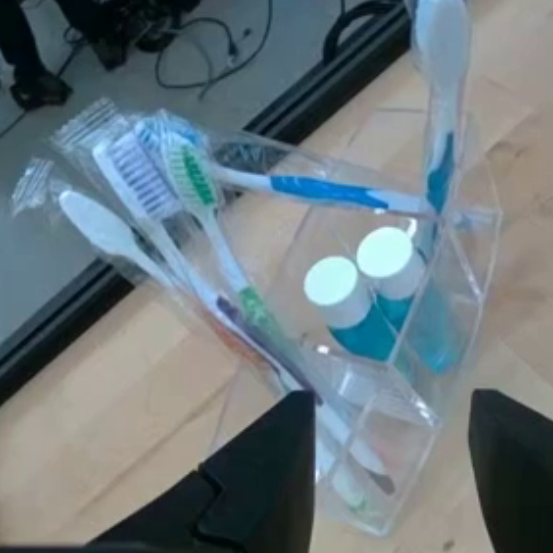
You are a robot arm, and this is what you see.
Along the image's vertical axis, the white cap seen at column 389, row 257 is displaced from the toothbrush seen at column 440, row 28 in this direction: down.
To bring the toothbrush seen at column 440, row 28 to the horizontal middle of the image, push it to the left.
